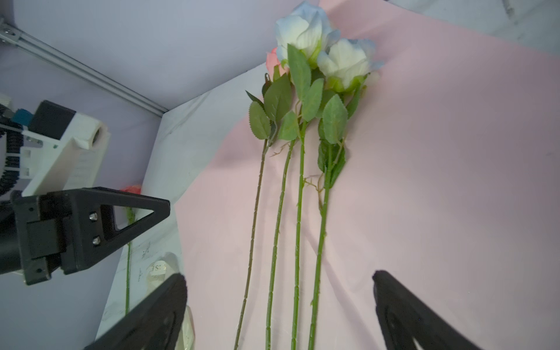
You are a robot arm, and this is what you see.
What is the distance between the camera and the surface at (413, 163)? 8.0in
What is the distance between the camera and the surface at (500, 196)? 6.4in
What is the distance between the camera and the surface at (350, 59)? 8.5in
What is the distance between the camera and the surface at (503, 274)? 6.0in
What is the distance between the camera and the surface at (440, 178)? 7.4in
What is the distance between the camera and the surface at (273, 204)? 11.7in
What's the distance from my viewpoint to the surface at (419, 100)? 8.4in
